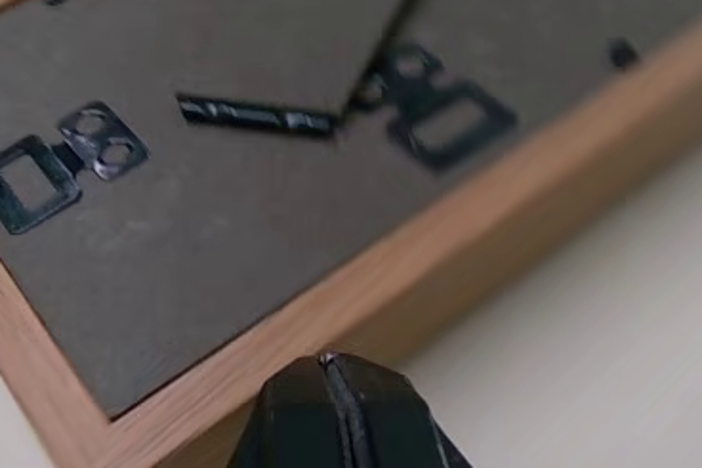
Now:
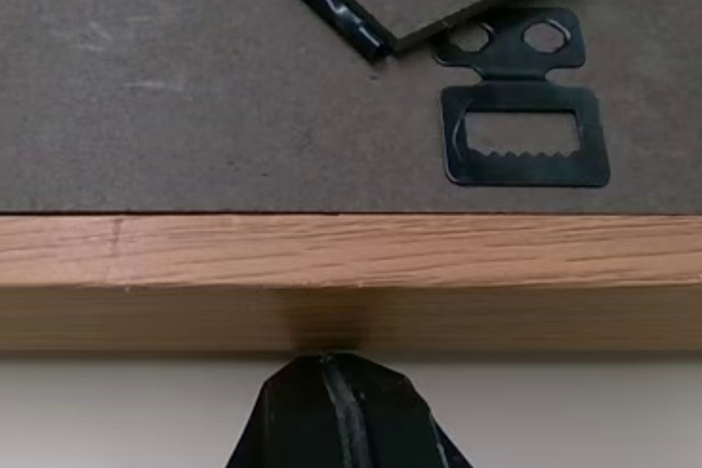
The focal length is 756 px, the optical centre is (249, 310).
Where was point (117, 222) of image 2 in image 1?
moved
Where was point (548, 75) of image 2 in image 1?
moved
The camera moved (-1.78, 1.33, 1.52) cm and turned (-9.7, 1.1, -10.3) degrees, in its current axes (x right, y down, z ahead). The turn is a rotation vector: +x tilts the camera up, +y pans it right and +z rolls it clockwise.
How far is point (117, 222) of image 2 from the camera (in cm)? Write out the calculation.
Same point in image 1: it moved, so can't triangulate
Depth by eye ≈ 8.6 cm
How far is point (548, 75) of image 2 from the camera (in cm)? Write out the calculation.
Same point in image 1: it moved, so can't triangulate
Depth by eye ≈ 9.6 cm
